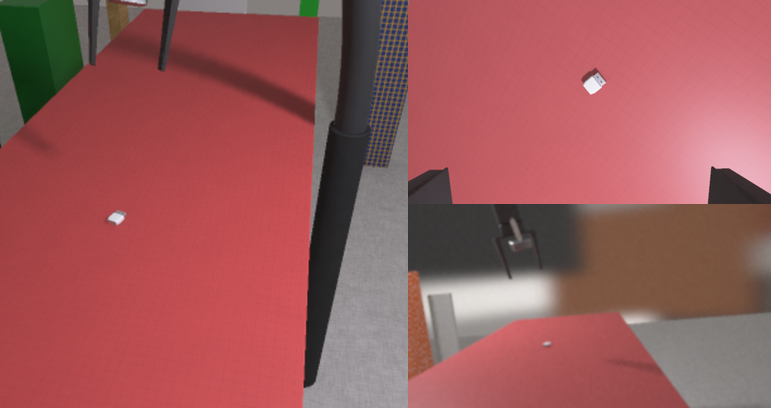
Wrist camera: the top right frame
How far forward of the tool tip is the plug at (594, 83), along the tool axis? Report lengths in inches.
10.1 inches

